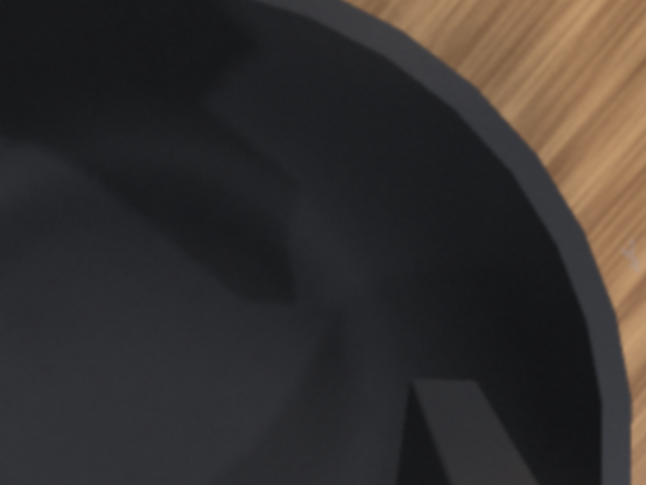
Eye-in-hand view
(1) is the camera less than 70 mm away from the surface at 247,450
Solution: No.
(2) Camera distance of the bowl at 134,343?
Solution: 120 mm.
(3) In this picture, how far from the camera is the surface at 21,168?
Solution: 111 mm.
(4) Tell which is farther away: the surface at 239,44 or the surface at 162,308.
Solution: The surface at 162,308.
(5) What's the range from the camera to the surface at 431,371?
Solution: 119 mm.
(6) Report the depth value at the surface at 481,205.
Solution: 103 mm.
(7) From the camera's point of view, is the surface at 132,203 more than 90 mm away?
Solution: Yes.
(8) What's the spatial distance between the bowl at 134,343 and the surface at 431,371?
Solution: 38 mm.
